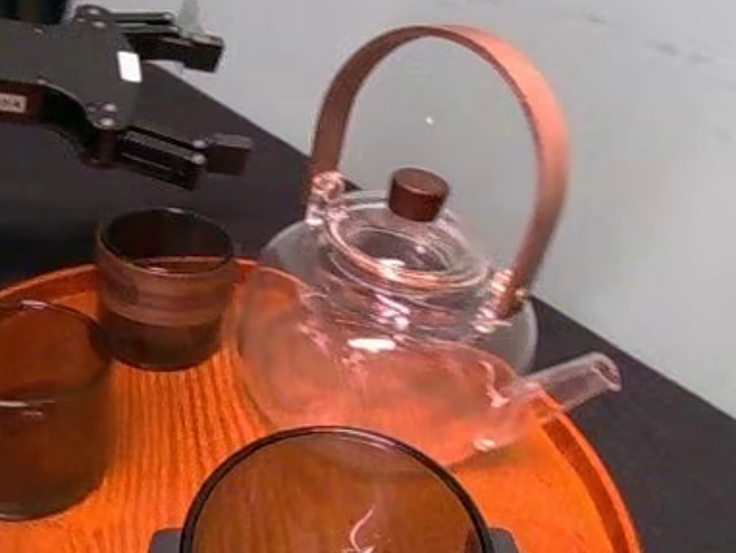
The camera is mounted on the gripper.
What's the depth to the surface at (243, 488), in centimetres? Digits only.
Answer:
18.1
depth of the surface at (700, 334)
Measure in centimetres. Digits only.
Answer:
48.6
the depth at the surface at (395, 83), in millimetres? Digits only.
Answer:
630
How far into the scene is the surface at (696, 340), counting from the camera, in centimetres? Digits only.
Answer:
48.9
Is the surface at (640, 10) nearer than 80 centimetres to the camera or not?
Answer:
yes
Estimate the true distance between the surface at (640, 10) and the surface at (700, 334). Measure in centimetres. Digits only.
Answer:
20.1
